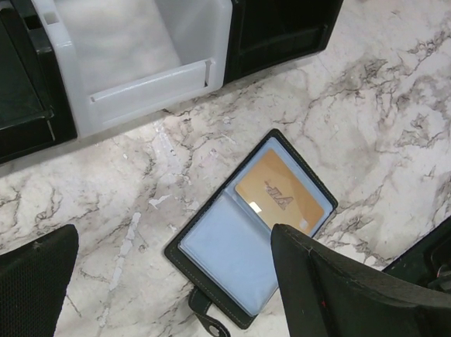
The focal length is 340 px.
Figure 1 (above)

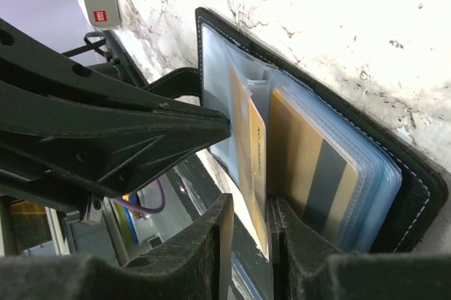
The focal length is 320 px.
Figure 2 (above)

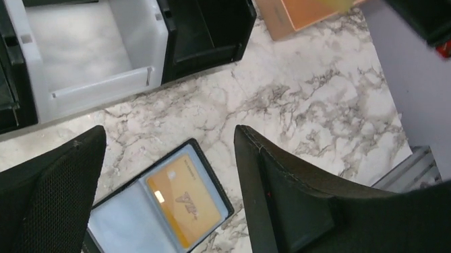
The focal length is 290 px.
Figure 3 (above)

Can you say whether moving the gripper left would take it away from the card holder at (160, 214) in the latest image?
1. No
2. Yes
1
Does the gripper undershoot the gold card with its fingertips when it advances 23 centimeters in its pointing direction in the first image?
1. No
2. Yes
1
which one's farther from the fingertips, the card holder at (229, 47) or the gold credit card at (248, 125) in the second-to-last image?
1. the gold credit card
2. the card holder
2
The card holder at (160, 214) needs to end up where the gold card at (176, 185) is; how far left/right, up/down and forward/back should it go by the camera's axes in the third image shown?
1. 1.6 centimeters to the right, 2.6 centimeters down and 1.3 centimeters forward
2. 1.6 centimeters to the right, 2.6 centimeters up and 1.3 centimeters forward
2
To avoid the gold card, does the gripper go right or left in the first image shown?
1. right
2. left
2
